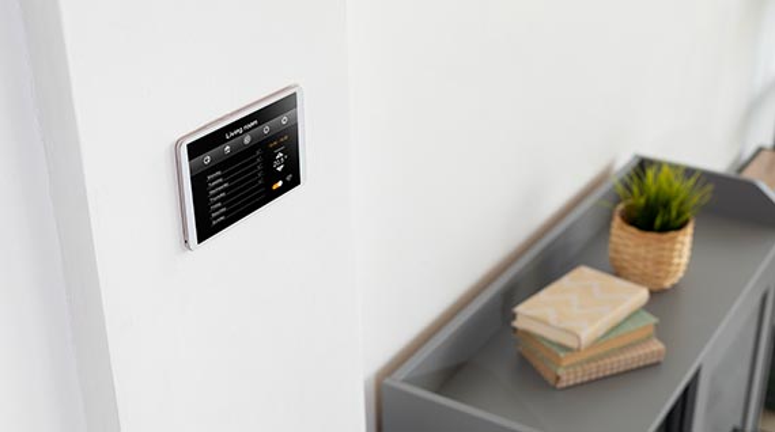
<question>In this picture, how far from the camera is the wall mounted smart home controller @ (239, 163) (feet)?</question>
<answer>about 5.7 ft</answer>
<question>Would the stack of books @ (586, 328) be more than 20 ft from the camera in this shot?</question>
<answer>no</answer>
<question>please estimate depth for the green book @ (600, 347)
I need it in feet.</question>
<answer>about 7.7 ft</answer>
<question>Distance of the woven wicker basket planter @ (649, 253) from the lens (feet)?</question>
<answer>about 8.4 ft</answer>
